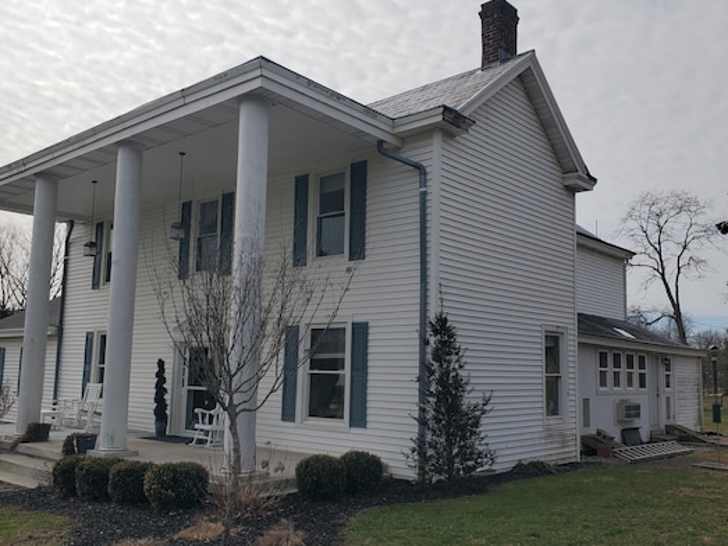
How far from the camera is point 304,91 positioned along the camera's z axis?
31.7 ft

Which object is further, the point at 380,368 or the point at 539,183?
the point at 539,183

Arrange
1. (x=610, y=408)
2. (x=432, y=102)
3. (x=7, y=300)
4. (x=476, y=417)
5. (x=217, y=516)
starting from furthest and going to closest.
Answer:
(x=7, y=300) → (x=610, y=408) → (x=432, y=102) → (x=476, y=417) → (x=217, y=516)

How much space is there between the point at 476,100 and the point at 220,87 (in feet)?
14.3

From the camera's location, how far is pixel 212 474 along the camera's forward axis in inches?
352

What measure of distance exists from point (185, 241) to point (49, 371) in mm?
6938

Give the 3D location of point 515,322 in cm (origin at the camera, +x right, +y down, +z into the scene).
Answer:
(276, 90, 1239)

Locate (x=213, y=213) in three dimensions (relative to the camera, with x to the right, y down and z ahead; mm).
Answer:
(-3198, -1259, 14630)

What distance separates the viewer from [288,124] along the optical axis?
10.8 metres

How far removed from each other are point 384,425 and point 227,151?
564 cm

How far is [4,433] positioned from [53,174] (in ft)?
17.0

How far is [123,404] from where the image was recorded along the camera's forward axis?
1086 centimetres

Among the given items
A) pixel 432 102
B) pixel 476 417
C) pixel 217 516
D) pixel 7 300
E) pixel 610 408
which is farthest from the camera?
pixel 7 300

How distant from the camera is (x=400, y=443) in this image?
34.3 ft

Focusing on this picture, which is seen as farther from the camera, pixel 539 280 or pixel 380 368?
pixel 539 280

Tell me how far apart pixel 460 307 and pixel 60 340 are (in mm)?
12164

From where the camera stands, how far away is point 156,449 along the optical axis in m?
12.1

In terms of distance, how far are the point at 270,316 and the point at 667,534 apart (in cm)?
577

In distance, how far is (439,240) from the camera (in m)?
10.7

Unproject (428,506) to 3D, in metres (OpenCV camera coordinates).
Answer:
(0.83, 3.02, 8.79)

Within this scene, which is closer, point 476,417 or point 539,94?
point 476,417

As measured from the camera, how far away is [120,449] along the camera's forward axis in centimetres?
1078

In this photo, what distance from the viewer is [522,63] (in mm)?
12829
